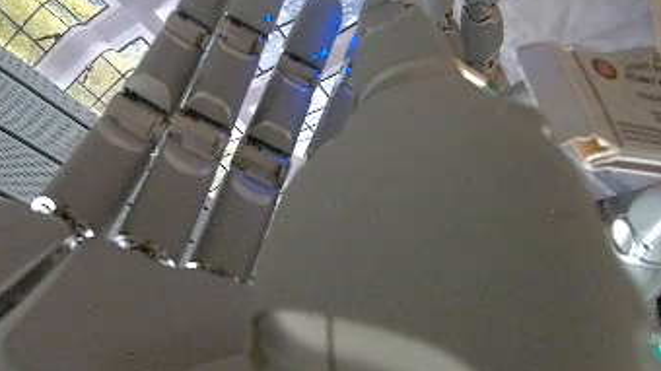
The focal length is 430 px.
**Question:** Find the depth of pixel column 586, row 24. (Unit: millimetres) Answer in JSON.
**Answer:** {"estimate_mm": 719}

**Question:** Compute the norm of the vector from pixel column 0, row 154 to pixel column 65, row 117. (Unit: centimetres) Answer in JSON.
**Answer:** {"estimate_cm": 25.8}

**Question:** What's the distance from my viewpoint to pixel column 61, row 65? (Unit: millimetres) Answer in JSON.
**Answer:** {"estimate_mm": 714}

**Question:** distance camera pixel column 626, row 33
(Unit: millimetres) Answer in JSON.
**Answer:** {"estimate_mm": 742}

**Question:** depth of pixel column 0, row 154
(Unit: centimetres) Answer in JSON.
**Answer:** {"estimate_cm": 117.5}

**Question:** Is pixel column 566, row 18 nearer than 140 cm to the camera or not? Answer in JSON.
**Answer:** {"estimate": true}

